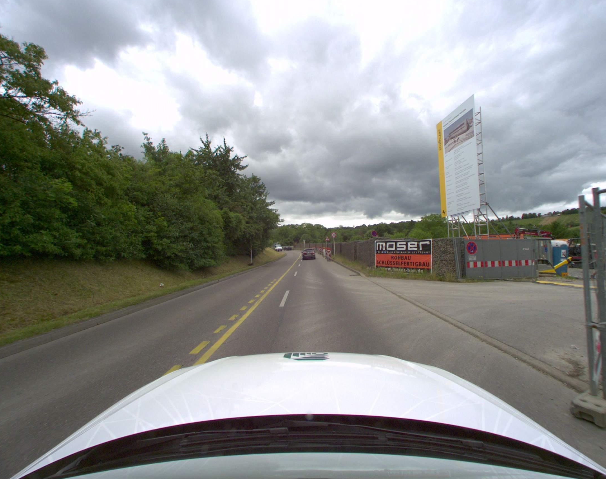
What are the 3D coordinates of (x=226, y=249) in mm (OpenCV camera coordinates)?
(-6059, 807, 21430)

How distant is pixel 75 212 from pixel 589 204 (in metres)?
12.2

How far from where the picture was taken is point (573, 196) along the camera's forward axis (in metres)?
2.70

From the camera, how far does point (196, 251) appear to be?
15.4 metres

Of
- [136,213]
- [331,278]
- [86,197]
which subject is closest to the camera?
[86,197]

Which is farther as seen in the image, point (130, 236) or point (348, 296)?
point (130, 236)

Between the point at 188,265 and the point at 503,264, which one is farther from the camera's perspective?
the point at 188,265

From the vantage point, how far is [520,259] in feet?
41.0

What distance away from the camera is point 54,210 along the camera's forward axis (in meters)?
7.66

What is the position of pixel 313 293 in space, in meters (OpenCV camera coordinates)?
(0.37, 1.89, 9.57)

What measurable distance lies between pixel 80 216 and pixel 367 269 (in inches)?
520

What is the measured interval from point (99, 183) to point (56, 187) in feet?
8.66

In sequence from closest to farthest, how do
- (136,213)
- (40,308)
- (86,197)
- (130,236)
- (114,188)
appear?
(40,308) → (86,197) → (114,188) → (130,236) → (136,213)

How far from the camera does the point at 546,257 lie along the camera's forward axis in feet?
44.5

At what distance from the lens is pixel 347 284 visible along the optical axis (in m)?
11.7

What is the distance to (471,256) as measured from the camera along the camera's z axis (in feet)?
39.3

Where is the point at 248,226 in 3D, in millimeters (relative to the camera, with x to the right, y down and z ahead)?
(-5152, -1205, 25344)

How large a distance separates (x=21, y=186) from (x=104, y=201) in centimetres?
230

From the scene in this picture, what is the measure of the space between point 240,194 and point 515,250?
26.0 meters

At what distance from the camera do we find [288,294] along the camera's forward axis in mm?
9645

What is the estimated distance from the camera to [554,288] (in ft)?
30.7

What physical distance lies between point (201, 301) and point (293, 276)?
781 centimetres
